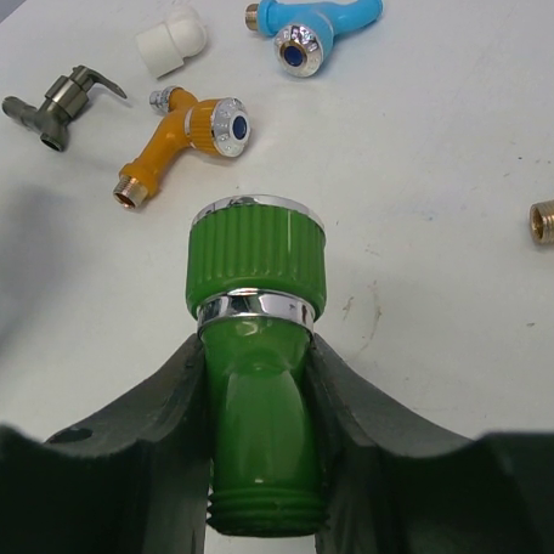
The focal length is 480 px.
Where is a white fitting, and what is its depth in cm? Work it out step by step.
Location: (175, 39)
Endpoints: (145, 60), (199, 21)
Apparent size = sqrt((199 - 145)**2 + (60 - 21)**2) = 67 px
Actual size ~ 5.6 cm
Distance = focal length * actual size / apparent size = 480 * 5.6 / 67 = 40.1 cm
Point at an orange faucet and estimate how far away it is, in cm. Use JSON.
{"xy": [213, 126], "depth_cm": 30.5}
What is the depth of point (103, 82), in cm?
40.6
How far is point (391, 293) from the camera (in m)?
0.245
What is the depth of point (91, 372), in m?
0.275
